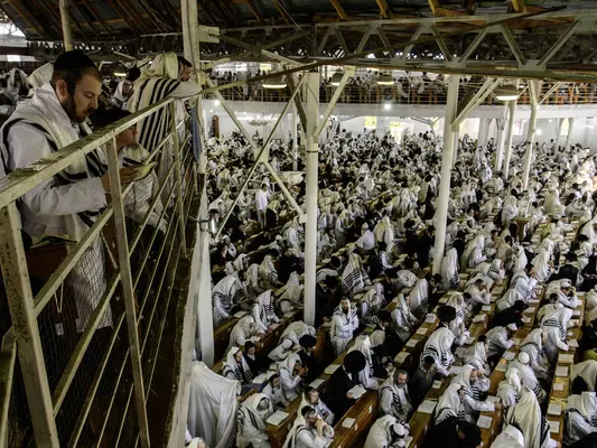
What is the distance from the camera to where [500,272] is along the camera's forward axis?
11861 millimetres

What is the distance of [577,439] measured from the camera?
701 centimetres

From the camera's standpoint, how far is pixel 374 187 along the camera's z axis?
1948 cm

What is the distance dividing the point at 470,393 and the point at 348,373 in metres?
1.88

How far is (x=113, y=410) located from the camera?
91.7 inches

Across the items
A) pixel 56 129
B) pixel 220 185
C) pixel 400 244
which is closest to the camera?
pixel 56 129

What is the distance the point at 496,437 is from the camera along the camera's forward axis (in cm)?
665

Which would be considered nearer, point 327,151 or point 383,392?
point 383,392

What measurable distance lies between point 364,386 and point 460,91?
19757 mm

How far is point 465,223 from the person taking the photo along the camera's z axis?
1505 cm

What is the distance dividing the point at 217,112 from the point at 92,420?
3077 centimetres

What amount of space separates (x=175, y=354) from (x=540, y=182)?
2137 cm

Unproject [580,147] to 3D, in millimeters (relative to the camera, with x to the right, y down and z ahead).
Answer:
(17122, -4653, 29691)

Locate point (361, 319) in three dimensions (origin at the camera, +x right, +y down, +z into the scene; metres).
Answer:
(1.29, 1.97, 10.13)

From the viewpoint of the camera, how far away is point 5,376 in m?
0.94

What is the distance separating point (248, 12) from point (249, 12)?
0.14ft

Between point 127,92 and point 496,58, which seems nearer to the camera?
point 127,92

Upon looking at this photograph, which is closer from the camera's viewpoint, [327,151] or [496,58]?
[496,58]

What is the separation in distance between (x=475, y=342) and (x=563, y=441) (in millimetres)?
2482

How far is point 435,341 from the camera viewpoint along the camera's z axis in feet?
27.9

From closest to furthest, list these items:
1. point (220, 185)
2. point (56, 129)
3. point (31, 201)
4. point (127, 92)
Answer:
point (31, 201) → point (56, 129) → point (127, 92) → point (220, 185)

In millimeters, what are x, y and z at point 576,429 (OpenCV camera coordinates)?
(3957, 2927, 6974)

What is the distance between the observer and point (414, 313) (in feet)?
35.0
